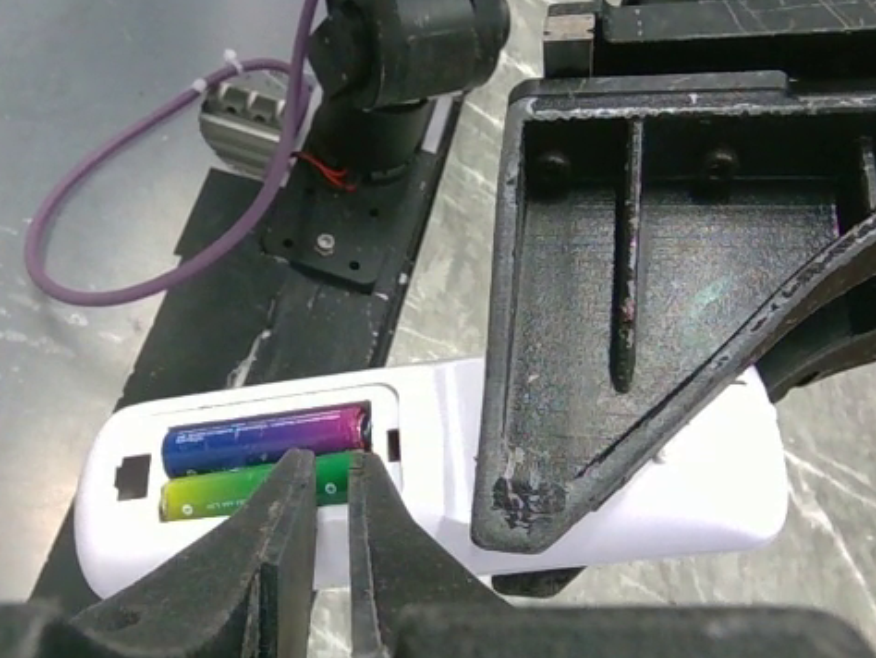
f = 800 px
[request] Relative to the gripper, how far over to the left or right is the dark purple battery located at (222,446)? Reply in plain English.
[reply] 2.2 centimetres left, approximately.
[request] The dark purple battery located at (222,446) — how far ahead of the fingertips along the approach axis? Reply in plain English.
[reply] Roughly 1.1 centimetres.
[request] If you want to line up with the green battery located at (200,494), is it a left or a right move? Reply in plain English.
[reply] Left, as far as I can tell.
